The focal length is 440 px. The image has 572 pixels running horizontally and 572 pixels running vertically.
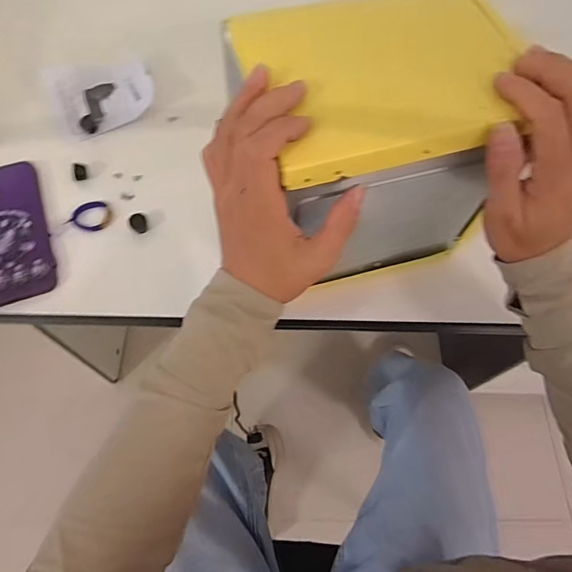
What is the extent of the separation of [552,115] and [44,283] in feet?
1.435

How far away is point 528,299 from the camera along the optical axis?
1.082ft

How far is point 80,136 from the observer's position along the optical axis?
51.2 centimetres

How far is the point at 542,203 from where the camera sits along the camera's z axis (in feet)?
0.952

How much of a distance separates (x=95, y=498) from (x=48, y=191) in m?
0.340

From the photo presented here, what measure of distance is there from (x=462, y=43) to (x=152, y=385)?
320 mm

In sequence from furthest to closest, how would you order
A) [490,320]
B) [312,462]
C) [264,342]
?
[312,462] → [490,320] → [264,342]

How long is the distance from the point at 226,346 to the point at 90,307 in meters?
0.186

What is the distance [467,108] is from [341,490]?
97.6 cm

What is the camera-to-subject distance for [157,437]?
0.283 m

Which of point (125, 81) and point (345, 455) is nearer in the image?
point (125, 81)

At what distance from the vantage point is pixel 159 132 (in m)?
0.520

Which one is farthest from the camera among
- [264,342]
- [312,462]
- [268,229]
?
[312,462]

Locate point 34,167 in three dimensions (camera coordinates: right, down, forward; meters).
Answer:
(-0.275, -0.129, 0.484)

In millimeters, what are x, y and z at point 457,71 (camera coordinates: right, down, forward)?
(117, -146, 302)

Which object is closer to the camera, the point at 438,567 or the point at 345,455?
the point at 438,567

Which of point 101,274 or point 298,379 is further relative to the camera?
point 298,379

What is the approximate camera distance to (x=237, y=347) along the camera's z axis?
0.999ft

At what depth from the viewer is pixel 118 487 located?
0.265m

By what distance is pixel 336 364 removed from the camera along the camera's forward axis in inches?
45.89

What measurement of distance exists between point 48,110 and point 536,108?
49.5 centimetres

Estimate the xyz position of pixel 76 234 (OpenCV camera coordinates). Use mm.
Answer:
(-213, -52, 451)

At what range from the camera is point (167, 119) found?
52.6 centimetres
